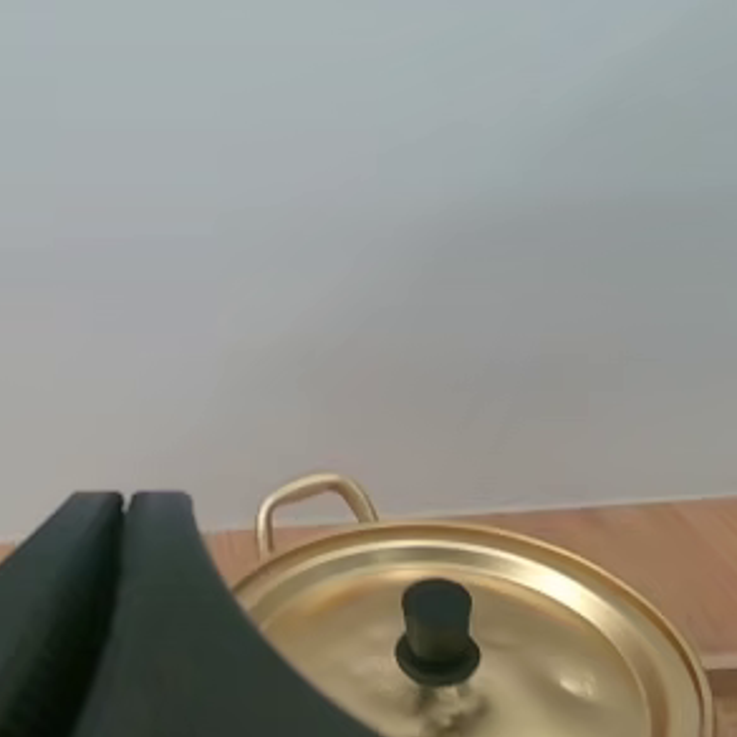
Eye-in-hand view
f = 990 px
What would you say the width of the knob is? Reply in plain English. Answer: Around 2.1 cm across.
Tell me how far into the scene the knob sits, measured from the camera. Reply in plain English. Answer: Depth: 31.2 cm.
